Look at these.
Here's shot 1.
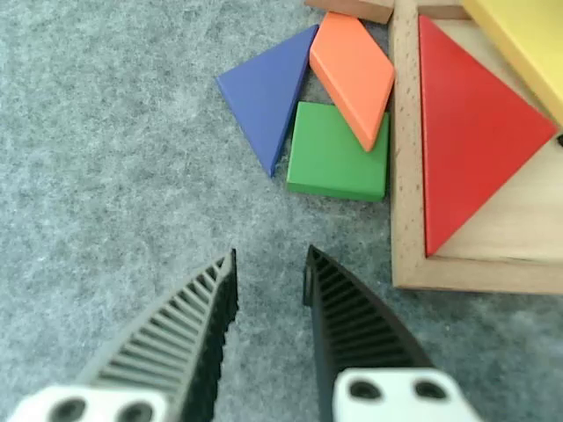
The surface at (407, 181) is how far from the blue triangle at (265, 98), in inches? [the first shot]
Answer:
2.4
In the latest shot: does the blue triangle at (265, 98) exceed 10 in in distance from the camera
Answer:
no
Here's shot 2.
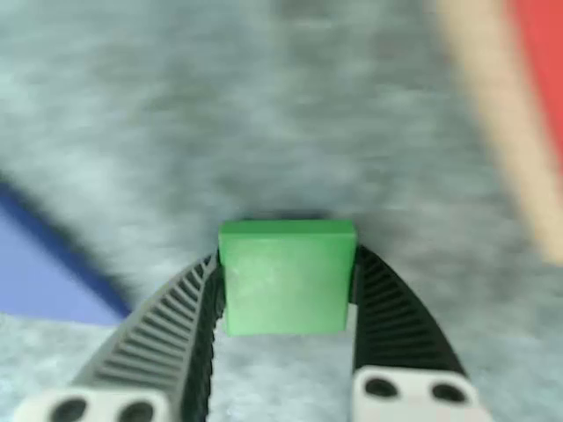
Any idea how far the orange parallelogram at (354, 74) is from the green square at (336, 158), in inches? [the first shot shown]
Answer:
1.3
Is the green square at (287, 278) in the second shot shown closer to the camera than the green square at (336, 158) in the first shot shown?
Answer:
yes
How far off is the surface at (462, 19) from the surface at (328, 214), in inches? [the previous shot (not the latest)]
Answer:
3.7
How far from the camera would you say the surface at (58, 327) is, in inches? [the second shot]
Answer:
5.2
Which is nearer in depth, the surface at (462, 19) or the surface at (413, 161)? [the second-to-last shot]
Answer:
surface at (413, 161)
